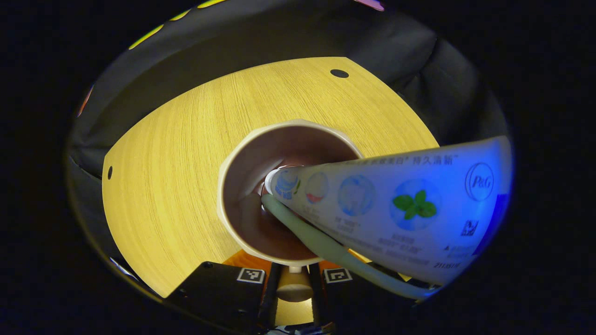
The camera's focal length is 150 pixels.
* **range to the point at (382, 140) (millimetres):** 272
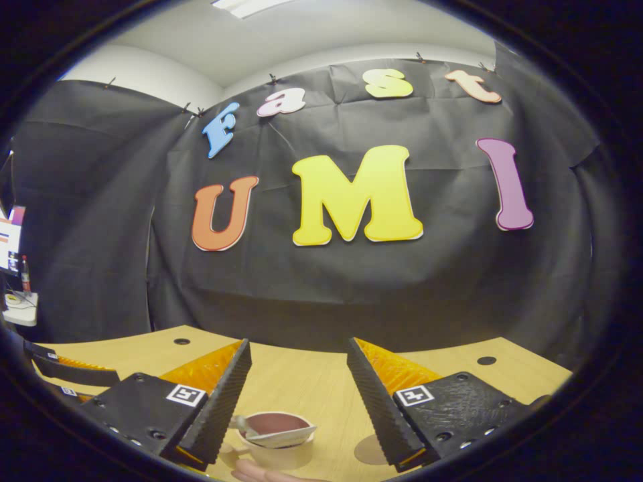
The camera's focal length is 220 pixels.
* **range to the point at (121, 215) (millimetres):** 690
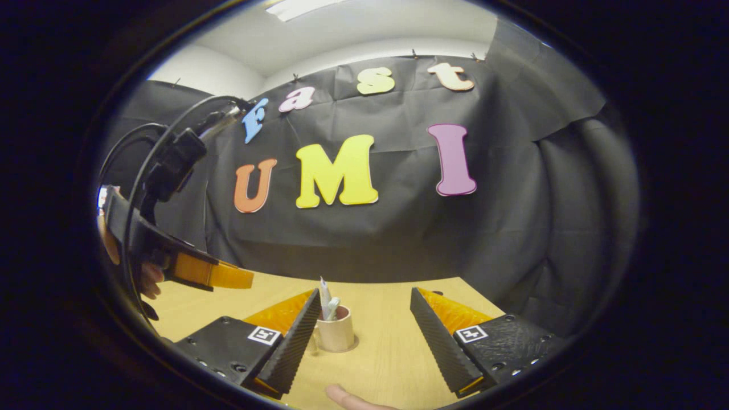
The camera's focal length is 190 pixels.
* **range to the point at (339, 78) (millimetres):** 784
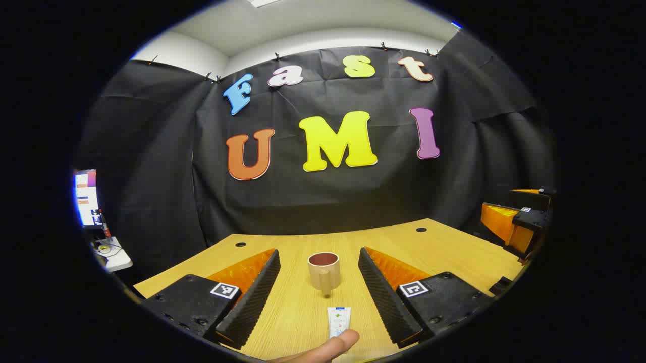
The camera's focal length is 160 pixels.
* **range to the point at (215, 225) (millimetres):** 707
